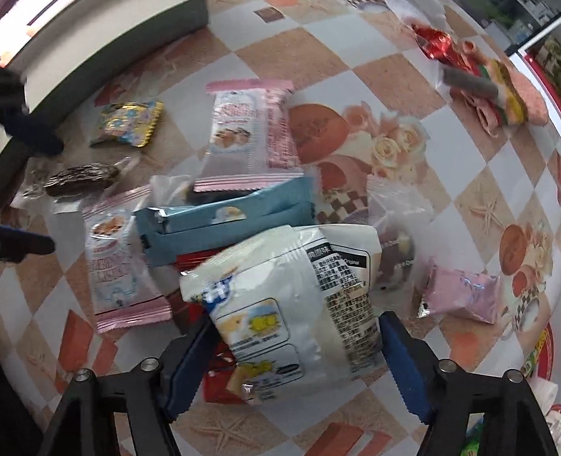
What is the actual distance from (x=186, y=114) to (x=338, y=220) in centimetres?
12.2

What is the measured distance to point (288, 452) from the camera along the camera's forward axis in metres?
0.127

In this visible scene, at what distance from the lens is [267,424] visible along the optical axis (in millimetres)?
130

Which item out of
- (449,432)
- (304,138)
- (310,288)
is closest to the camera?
(449,432)

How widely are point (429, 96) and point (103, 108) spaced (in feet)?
0.867

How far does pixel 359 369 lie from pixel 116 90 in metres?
0.244

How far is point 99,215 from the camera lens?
0.133 metres

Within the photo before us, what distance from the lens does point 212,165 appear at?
0.129 m

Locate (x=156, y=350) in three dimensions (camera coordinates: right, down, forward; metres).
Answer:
(-0.079, 0.075, 0.133)

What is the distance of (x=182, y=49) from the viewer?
0.520ft

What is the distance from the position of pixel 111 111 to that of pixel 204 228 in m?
0.126

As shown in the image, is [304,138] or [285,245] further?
[304,138]

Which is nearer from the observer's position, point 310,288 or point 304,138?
point 310,288

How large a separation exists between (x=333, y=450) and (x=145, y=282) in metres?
0.169

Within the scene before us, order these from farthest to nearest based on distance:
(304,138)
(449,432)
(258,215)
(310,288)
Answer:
(304,138), (258,215), (310,288), (449,432)

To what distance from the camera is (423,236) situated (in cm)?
15.1

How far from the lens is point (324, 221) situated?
14.8cm

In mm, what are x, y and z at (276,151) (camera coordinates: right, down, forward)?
(-3, -41, 133)

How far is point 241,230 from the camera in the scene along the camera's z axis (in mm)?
128

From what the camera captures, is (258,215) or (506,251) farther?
(506,251)

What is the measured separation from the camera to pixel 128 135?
13.8cm

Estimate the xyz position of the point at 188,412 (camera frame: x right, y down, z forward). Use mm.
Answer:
(-64, 120, 128)

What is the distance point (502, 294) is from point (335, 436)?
17.7 cm
